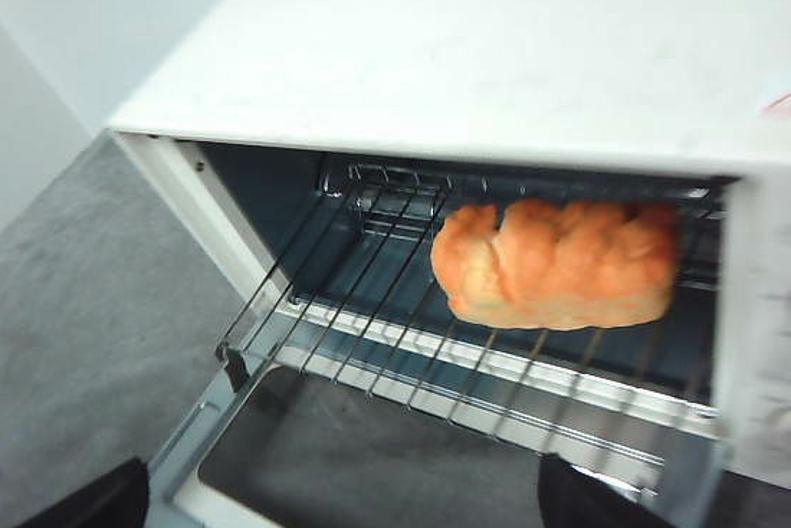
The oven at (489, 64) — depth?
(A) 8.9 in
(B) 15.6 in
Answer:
(A) 8.9 in
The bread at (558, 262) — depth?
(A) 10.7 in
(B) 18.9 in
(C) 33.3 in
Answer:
(A) 10.7 in
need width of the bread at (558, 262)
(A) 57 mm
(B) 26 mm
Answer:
(A) 57 mm
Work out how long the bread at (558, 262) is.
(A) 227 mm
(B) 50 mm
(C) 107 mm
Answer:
(C) 107 mm
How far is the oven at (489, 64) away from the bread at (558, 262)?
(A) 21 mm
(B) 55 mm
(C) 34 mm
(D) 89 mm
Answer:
(D) 89 mm
